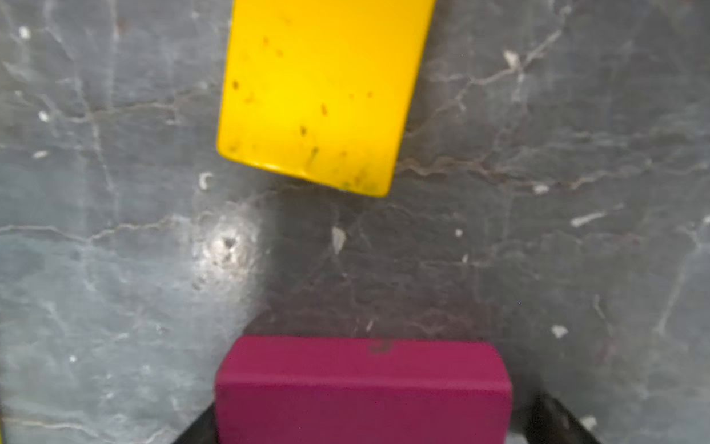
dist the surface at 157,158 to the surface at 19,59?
Estimated: 2.9 centimetres.
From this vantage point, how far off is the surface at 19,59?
The camera is 7.9 centimetres from the surface at 19,59.
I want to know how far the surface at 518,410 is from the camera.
9.3 centimetres.
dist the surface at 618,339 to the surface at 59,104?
12.8 centimetres
